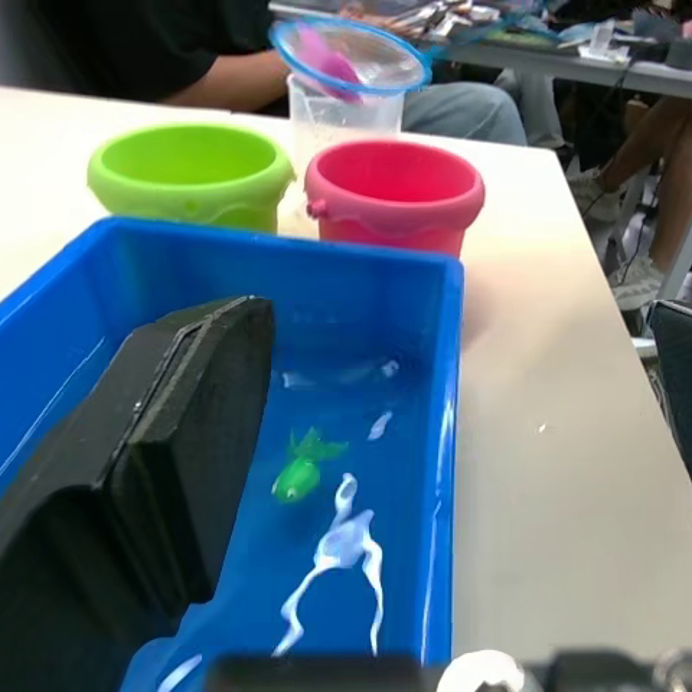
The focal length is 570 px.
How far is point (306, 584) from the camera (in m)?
0.211
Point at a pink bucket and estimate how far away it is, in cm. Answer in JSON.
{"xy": [434, 208], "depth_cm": 32.1}
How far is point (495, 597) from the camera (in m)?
0.226
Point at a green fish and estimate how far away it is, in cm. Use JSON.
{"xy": [299, 476], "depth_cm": 23.9}
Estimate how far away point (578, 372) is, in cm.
36.2
